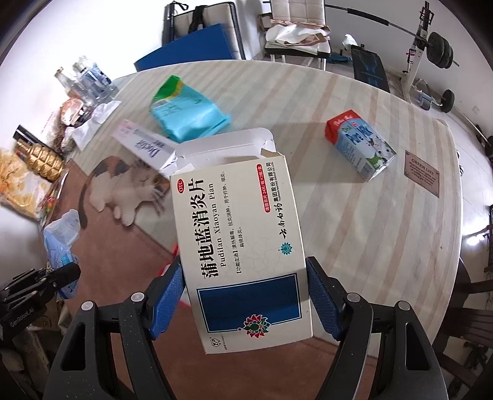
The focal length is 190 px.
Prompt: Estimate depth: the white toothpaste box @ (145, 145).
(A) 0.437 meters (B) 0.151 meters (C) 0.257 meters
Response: C

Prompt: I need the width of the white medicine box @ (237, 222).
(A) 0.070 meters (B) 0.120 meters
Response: A

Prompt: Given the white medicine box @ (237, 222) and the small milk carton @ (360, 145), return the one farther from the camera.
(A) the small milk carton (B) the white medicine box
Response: A

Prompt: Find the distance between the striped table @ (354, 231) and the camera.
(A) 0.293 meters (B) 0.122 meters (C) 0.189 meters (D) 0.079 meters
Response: C

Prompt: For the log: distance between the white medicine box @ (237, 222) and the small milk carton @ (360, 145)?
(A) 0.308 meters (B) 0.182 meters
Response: B

